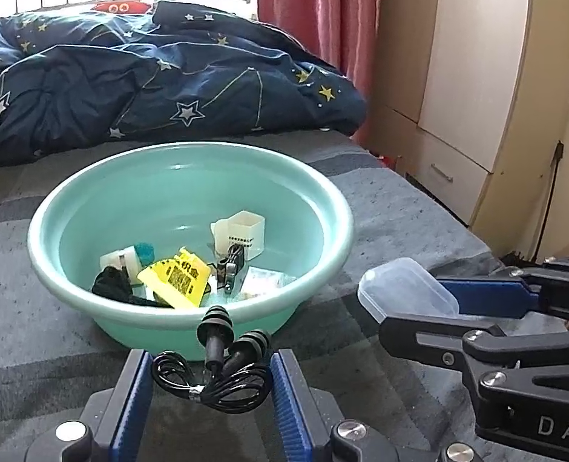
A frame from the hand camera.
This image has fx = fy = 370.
Please tell me the depth of the surface at 31,52 as seen from the camera. Report lengths in metres. Answer: 0.596
Compare the surface at 5,426 with the surface at 396,71: which one is closer to the camera? Answer: surface at 5,426
Taking depth into account, what's the distance between the surface at 31,52 and the surface at 484,258 (metres)? Answer: 0.894
From the camera, how far is the surface at 484,258 (metres)? Answer: 0.415
Depth estimate for the surface at 39,350, please. Report lengths in metres. Answer: 0.249
I'm trying to tell which is farther from the camera, the surface at 520,157 or the surface at 478,253. Answer: surface at 520,157
